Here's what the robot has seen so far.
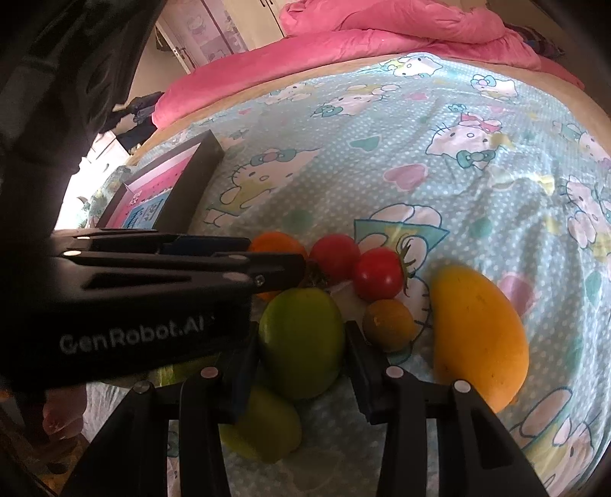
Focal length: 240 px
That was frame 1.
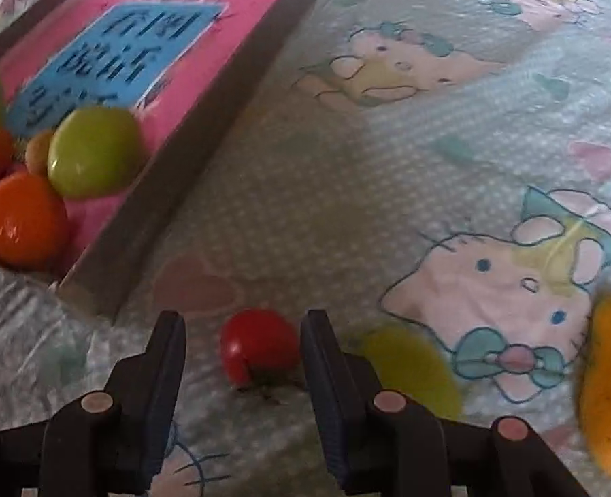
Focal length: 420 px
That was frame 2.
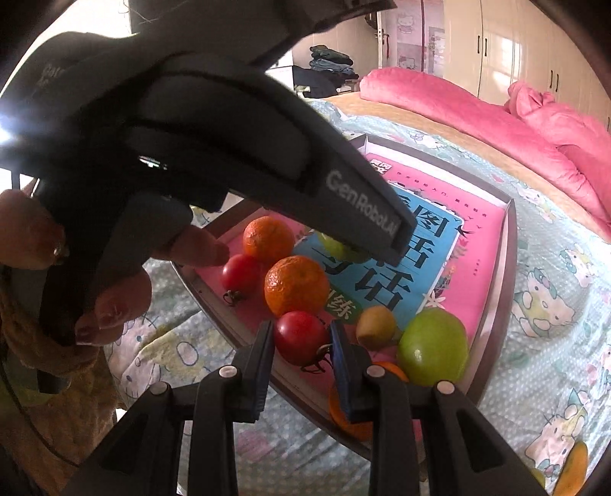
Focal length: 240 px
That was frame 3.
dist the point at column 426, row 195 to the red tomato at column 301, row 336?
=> 228 millimeters
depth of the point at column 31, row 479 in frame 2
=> 60 millimeters
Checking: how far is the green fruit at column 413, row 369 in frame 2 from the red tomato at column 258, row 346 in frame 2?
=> 52 millimeters
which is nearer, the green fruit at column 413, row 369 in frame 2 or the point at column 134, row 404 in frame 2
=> the point at column 134, row 404 in frame 2
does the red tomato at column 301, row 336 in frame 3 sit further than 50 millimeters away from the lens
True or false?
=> true
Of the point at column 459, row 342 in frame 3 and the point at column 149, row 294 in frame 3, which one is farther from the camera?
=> the point at column 459, row 342 in frame 3
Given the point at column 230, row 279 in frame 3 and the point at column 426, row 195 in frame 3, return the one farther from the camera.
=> the point at column 426, row 195 in frame 3
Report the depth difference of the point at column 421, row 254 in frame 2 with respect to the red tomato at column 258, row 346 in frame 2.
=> 52 millimeters
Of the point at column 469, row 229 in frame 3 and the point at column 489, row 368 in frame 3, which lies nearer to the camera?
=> the point at column 489, row 368 in frame 3
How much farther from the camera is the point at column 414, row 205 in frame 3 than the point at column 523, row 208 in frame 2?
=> 47 millimeters
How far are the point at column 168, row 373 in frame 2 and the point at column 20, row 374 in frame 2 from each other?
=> 106 millimeters
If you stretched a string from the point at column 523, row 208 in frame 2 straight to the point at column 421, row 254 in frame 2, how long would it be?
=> 62 millimeters
